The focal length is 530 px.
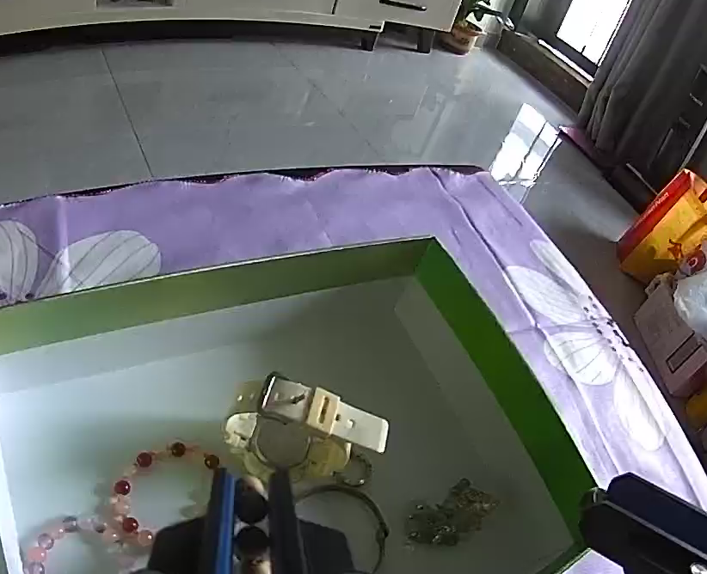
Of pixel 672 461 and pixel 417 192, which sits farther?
pixel 417 192

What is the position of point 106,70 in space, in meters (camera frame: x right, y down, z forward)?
(-0.693, -0.665, 1.350)

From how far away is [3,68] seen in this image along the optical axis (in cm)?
125.0

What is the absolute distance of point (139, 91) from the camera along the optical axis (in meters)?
1.316

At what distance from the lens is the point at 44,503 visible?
209 mm

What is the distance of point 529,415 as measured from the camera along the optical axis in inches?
11.07

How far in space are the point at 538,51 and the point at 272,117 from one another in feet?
5.921

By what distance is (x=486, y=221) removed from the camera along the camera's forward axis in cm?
51.0

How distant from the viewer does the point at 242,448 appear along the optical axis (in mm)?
255

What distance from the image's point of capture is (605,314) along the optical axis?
1.582 ft

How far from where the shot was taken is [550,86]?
249.1cm

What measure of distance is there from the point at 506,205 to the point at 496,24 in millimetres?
2435

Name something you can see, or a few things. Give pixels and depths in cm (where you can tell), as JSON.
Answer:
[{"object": "pink bead bracelet", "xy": [68, 544]}, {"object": "small gold chain", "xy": [451, 509]}, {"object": "red bead bracelet", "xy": [162, 467]}, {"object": "cream watch", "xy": [309, 432]}, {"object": "green box", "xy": [507, 355], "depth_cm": 29.1}]

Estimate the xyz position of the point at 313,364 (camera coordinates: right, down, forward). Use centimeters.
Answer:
(-2.4, 4.8, 32.2)

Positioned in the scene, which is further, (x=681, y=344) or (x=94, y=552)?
(x=681, y=344)

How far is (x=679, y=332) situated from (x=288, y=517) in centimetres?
131.8

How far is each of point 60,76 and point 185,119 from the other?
43.4 centimetres

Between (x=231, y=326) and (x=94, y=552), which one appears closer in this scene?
(x=94, y=552)
